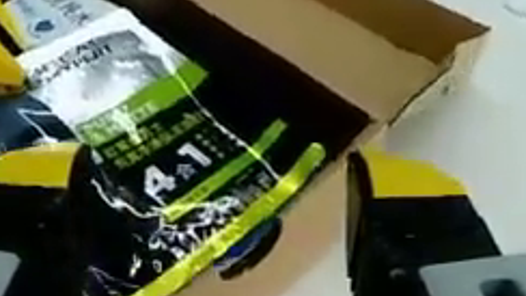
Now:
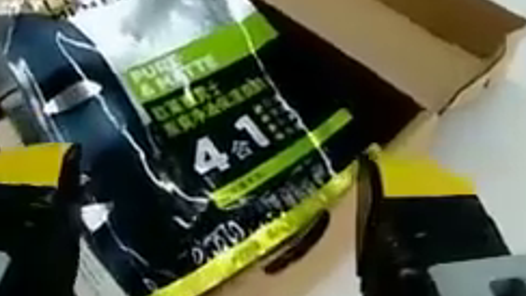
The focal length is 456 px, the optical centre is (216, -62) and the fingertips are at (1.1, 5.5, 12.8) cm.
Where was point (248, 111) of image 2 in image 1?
[190, 139]
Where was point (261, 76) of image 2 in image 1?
[199, 110]
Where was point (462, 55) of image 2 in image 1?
[419, 63]
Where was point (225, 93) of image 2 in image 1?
[167, 129]
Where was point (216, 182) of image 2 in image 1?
[166, 200]
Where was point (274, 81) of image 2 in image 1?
[211, 112]
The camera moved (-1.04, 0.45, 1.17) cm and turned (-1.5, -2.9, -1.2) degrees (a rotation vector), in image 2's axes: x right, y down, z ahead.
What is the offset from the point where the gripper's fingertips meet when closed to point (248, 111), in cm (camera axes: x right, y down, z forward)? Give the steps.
In image 1: (190, 139)
Lens distortion: too large to triangulate
Estimated depth ≈ 17.4 cm
Right of the camera ≈ 1.3 cm
Down from the camera ≈ 6.9 cm
From the fingertips = (right, down, depth) - fingertips = (1.3, 6.9, 17.4) - (1.1, 5.5, 12.8) = (0.2, 1.4, 4.6) cm
Between the fingers? no
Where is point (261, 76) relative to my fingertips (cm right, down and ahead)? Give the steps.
In image 1: (199, 110)
Lens distortion: too large to triangulate
Estimated depth ≈ 18.7 cm
Right of the camera ≈ 1.9 cm
Down from the camera ≈ 5.9 cm
From the fingertips = (right, down, depth) - fingertips = (1.9, 5.9, 18.7) - (1.1, 5.5, 12.8) = (0.8, 0.4, 5.9) cm
Between the fingers? no
